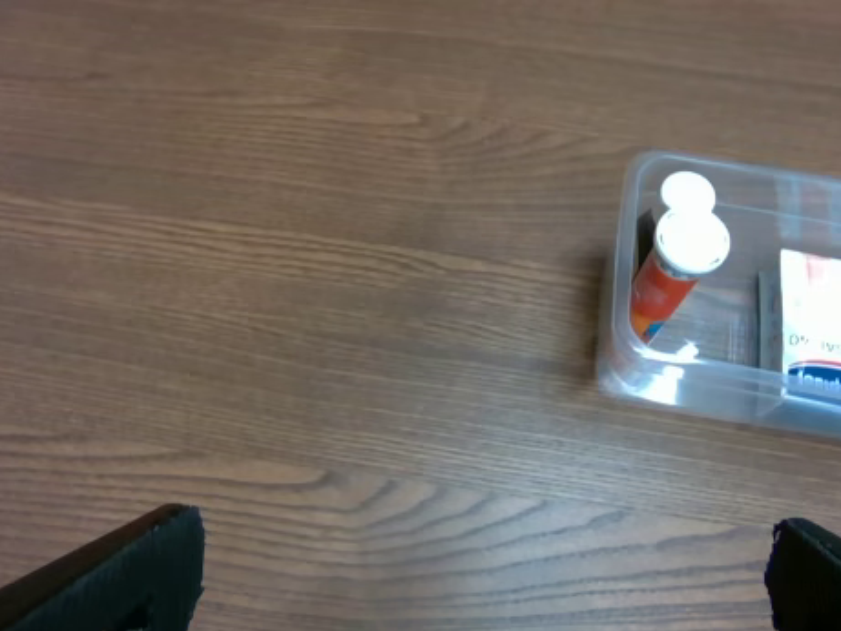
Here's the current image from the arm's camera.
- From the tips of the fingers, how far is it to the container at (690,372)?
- Approx. 23.8cm.
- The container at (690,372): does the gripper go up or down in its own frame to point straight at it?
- Down.
